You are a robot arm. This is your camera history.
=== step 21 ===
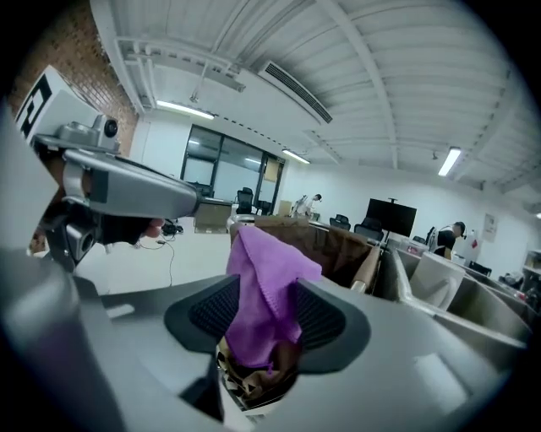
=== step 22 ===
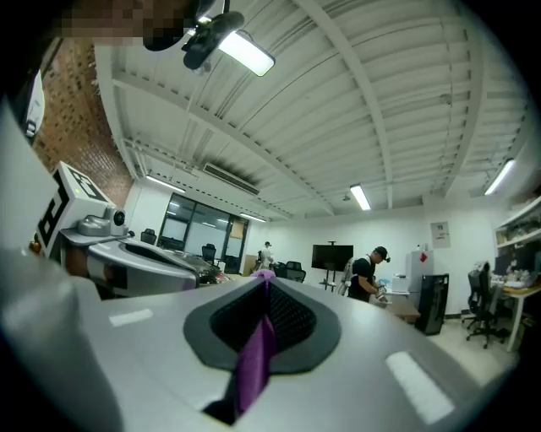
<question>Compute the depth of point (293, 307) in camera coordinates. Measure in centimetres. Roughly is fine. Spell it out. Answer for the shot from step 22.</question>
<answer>seven centimetres</answer>
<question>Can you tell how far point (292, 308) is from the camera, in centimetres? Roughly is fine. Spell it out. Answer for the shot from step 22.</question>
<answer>seven centimetres</answer>
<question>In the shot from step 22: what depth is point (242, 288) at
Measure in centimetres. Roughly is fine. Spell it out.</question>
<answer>eight centimetres</answer>
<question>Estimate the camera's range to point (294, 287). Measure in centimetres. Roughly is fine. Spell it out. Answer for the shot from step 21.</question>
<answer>nine centimetres</answer>
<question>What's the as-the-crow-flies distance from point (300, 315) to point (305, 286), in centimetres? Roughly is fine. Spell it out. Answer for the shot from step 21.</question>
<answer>three centimetres</answer>
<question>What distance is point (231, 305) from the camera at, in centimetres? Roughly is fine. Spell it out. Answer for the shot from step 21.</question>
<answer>eight centimetres</answer>
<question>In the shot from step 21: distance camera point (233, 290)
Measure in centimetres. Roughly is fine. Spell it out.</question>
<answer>eight centimetres</answer>
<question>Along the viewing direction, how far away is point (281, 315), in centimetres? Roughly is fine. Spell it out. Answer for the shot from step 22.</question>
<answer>eight centimetres</answer>
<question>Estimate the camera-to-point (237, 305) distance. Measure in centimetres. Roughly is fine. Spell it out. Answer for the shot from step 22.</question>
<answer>seven centimetres</answer>
